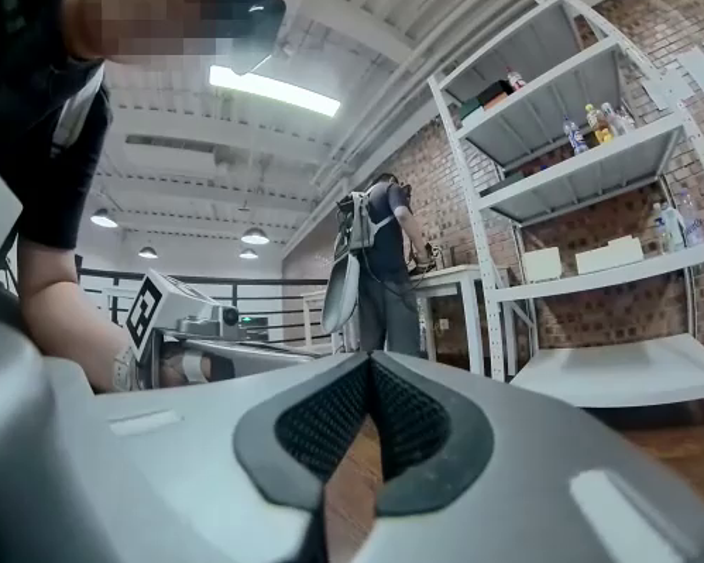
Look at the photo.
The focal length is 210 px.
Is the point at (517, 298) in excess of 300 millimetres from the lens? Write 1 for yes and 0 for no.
1

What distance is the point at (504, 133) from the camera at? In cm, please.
80.0 centimetres.

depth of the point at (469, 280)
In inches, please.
36.9 inches.

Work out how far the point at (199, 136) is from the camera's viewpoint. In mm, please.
1923 millimetres.

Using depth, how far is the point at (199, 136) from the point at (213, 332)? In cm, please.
298.2 centimetres.

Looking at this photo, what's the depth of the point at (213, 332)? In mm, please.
167 millimetres.

